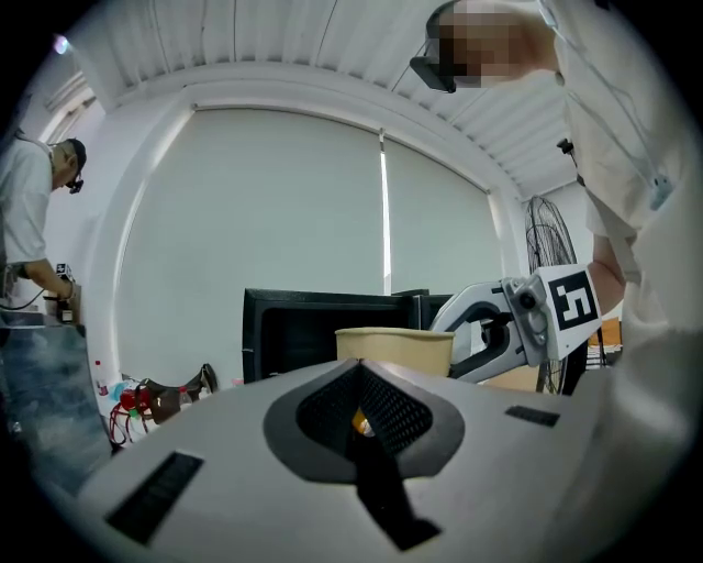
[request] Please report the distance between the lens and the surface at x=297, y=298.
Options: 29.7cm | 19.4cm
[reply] 29.7cm
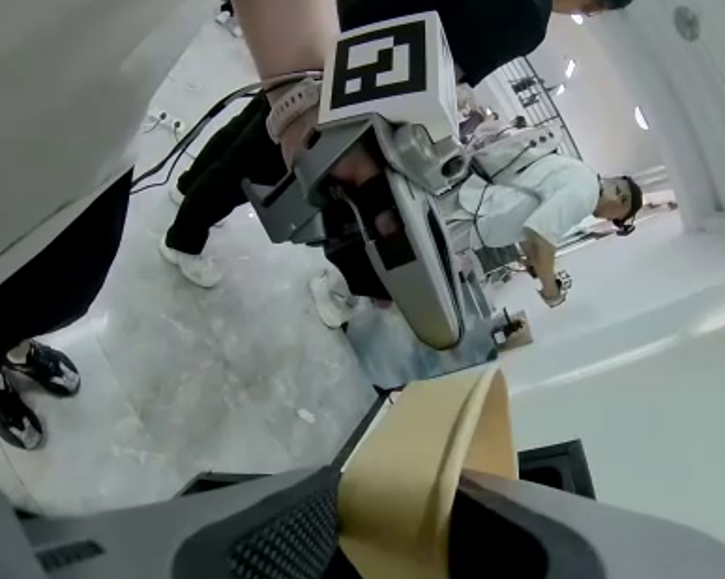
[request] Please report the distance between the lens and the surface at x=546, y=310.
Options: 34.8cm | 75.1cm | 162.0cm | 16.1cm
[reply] 162.0cm
